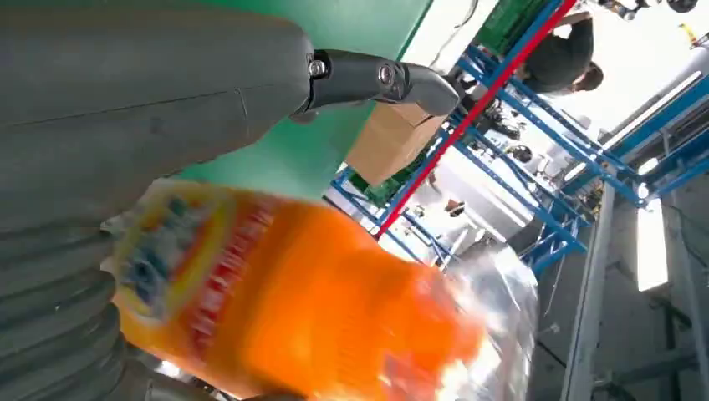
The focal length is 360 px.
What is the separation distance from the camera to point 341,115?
679mm

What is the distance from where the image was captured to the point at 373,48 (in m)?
0.58

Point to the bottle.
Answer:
[302,317]
